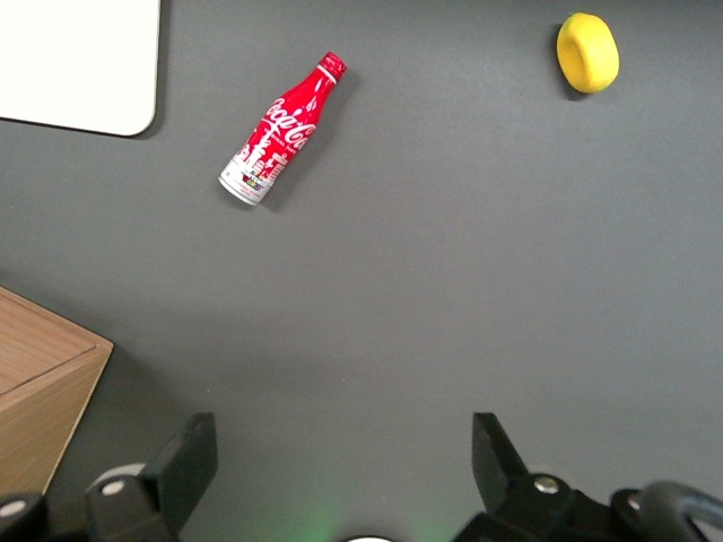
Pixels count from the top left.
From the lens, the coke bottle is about 47.7 centimeters away.
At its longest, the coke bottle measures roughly 19.4 centimeters.
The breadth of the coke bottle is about 5.2 centimeters.
